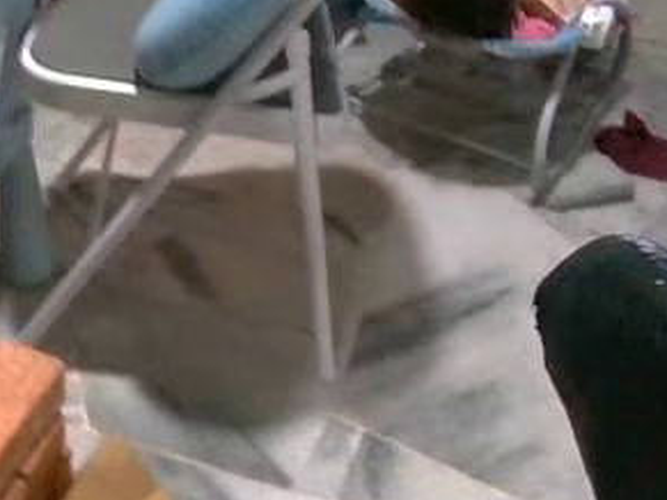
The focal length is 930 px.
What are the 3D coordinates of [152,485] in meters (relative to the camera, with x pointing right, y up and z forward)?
(-0.196, -0.254, 0.991)

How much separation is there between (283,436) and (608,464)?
1.044 meters

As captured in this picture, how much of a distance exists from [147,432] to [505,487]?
420 mm

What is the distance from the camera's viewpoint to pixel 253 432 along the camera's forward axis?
111.6cm

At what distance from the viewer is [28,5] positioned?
1.007m

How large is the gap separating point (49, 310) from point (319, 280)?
324mm

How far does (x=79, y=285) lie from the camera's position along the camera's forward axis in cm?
106.0

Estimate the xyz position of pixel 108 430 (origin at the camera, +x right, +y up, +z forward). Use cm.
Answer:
(-26.5, -21.3, 107.5)

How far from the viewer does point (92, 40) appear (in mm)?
1014

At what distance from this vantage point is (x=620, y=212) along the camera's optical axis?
166.8 cm

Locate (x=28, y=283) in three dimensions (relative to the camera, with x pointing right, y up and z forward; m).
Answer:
(-0.416, -0.046, 1.227)

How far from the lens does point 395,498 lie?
107.7 centimetres

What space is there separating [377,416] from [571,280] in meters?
1.088

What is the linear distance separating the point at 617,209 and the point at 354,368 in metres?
0.660

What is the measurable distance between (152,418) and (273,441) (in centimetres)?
14.8

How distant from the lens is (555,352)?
0.355 feet

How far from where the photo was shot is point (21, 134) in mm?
1097

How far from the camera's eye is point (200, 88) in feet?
3.080
